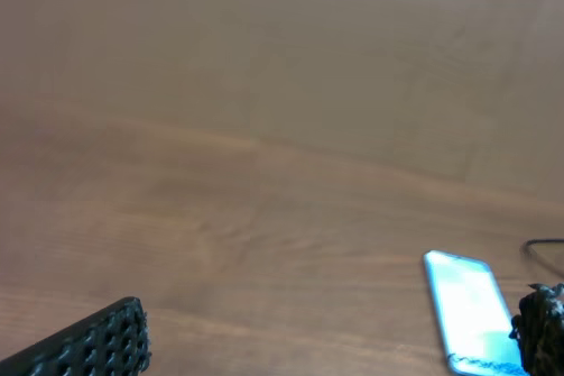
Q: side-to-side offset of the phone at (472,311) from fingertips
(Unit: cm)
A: Right by 14.7 centimeters.
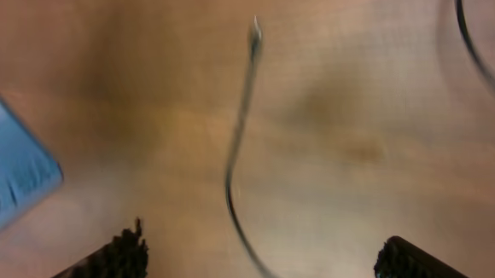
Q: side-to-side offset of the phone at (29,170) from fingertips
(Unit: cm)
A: Left by 16.5 centimeters.
